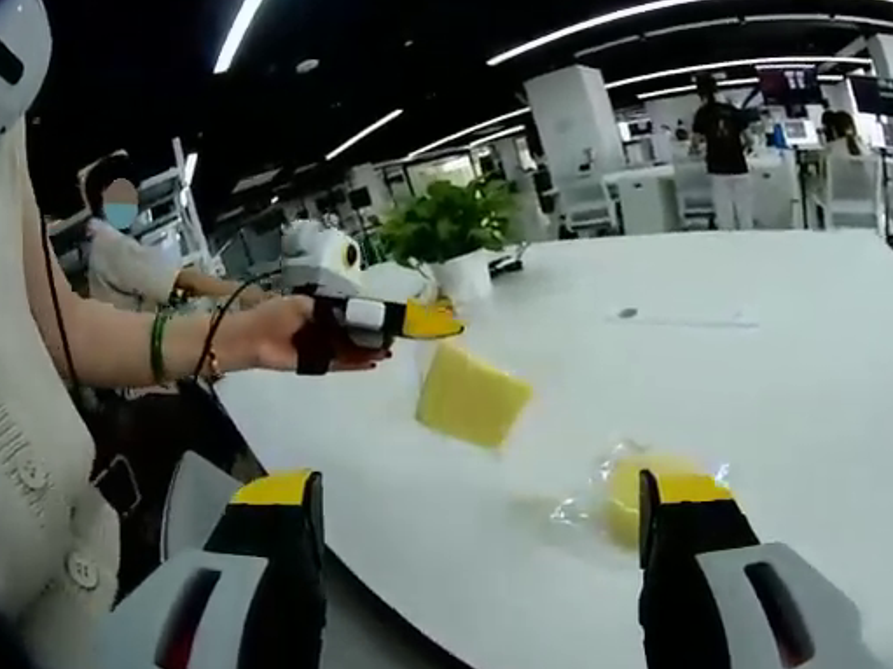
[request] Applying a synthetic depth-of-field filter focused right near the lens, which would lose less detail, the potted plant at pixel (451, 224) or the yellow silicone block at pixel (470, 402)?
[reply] The yellow silicone block.
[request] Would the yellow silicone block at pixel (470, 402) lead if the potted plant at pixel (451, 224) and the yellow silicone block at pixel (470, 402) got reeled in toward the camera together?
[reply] Yes.
